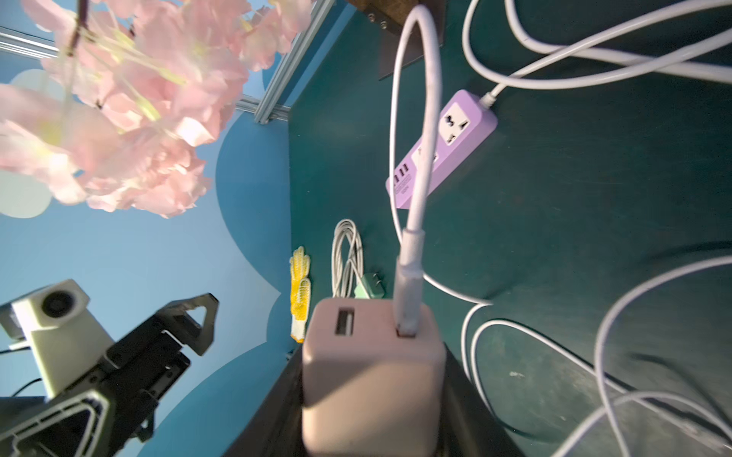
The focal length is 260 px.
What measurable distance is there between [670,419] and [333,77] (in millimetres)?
657

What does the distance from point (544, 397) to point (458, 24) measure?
1.295 ft

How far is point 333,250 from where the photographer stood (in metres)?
0.459

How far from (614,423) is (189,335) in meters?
0.393

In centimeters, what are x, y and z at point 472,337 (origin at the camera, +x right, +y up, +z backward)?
(12.2, -13.2, -29.3)

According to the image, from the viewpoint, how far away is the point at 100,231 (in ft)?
1.981

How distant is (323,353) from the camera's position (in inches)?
2.69

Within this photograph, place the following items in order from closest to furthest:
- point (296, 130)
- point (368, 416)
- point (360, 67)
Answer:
point (368, 416), point (360, 67), point (296, 130)

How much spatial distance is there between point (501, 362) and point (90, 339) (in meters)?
0.389

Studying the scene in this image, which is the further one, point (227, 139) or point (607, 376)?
point (227, 139)

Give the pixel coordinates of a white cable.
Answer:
(432, 114)

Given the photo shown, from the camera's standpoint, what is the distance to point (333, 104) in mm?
586

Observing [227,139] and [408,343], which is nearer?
[408,343]

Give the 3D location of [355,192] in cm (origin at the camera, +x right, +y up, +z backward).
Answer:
(-2.2, 3.9, -50.0)

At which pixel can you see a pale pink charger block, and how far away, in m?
(372,375), 0.069 m

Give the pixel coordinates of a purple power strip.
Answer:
[443, 150]

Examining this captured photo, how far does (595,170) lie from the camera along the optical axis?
0.698 ft

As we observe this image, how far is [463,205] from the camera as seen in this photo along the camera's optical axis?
31.0 cm

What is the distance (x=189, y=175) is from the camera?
0.159m

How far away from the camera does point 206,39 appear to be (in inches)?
4.39
